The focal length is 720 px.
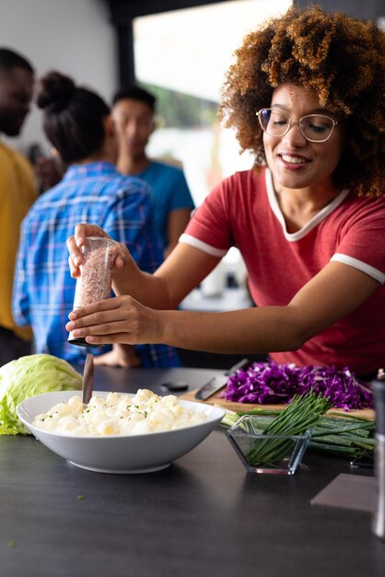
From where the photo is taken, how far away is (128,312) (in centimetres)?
144

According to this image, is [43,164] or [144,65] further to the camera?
[144,65]

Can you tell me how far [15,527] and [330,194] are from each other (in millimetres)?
1289

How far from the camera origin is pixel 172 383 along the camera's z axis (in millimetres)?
1979

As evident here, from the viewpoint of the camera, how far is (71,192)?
2.55 meters

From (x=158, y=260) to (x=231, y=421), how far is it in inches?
42.5

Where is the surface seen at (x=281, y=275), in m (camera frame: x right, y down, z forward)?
(0.26, -0.04, 2.08)

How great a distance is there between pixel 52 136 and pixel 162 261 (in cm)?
62

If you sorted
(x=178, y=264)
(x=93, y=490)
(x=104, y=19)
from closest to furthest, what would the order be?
1. (x=93, y=490)
2. (x=178, y=264)
3. (x=104, y=19)

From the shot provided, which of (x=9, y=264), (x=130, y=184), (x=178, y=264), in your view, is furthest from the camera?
(x=9, y=264)

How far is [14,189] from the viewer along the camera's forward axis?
3289mm

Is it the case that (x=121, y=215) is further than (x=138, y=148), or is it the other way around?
(x=138, y=148)

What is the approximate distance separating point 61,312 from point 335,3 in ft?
10.0

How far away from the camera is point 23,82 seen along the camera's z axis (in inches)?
129

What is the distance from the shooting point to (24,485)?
4.10 feet

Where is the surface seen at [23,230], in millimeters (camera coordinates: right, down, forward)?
(-621, -211, 2652)

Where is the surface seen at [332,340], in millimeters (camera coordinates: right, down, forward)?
(390, 145, 2016)

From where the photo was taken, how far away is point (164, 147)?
5.55m

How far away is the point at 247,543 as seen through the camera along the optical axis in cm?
100

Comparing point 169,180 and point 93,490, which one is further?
point 169,180

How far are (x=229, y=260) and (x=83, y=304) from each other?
3.95 metres

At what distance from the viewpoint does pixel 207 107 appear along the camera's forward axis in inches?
213

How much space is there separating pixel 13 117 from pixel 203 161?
2.23 m
